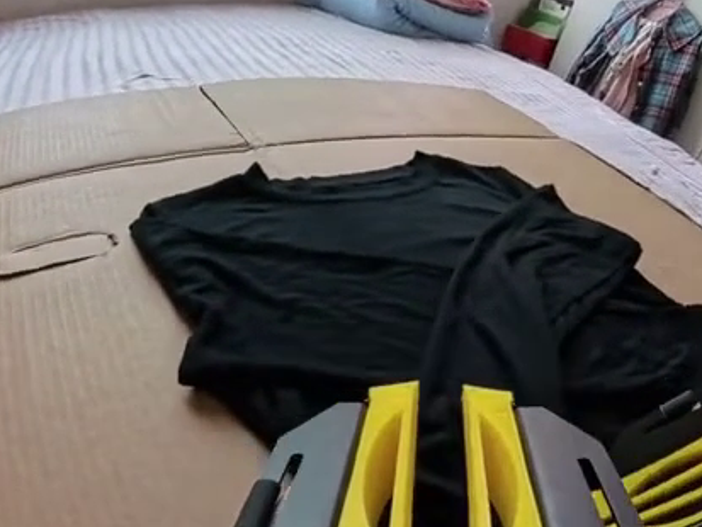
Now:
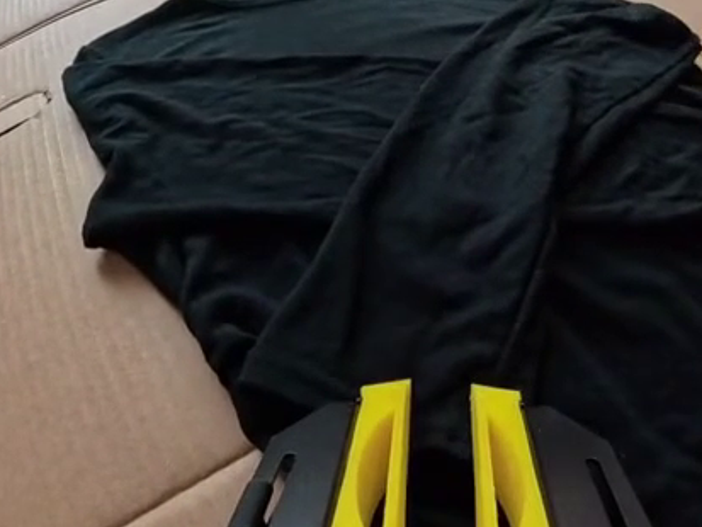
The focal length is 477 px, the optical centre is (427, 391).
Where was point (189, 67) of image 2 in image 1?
[252, 245]
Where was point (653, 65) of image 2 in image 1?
[603, 270]
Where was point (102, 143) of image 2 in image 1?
[189, 297]
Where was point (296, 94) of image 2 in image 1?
[346, 284]
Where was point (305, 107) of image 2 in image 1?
[354, 297]
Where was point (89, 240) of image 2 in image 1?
[183, 378]
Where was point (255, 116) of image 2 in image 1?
[316, 298]
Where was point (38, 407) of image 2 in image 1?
[132, 515]
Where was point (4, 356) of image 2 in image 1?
[90, 465]
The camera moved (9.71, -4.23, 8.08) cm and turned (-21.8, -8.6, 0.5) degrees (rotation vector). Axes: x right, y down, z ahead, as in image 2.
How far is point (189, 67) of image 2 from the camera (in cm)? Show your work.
In image 1: (252, 245)
Lens distortion: too large to triangulate
Estimated depth ~ 36.7 cm
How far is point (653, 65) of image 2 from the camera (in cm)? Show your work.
In image 1: (603, 270)
Lens distortion: too large to triangulate
Estimated depth ~ 44.2 cm
